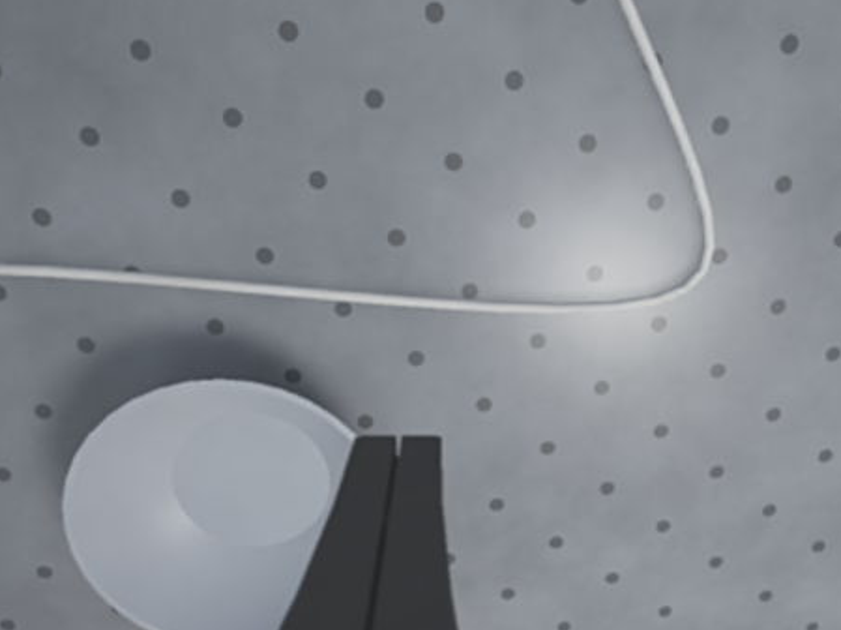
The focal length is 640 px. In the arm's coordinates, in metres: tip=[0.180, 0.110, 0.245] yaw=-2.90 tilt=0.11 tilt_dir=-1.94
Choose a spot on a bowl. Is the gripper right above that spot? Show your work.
Bowl: pixel (205, 509)
Spot straight below the gripper: (408, 232)
Gap right in the image ≈ -0.101 m
Gap up in the image ≈ -0.132 m
Image right, in the arm's axes = (cos(yaw), sin(yaw)) = (cos(-2.90), sin(-2.90)) = (-0.971, -0.239)
Image up, in the arm's axes = (-sin(yaw), cos(yaw)) = (0.239, -0.971)
Move = gap right * image right + gap up * image up = -0.101 * (-0.971, -0.239) + (-0.132) * (0.239, -0.971) = (0.067, 0.152) m
Goal = tip + move = (0.180, 0.110) + (0.067, 0.152) = (0.247, 0.262) m
Distance to move = sqrt(0.067^2 + 0.152^2) = 0.166 m
Lined up (within 0.02 m)? 0.166 >= 0.02, so no
